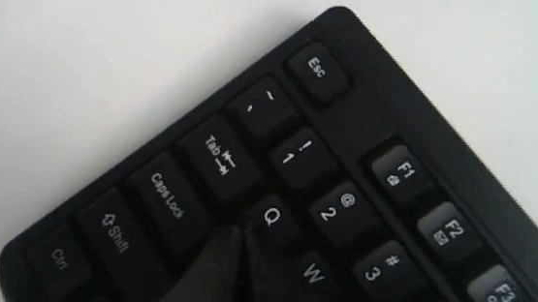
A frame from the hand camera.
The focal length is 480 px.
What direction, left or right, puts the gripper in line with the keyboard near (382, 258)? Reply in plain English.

With respect to the fingers, the keyboard near (382, 258) is located on the right.

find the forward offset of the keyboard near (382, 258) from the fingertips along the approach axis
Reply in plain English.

The axial distance from the jaws to the keyboard near (382, 258) is 0.7 cm.

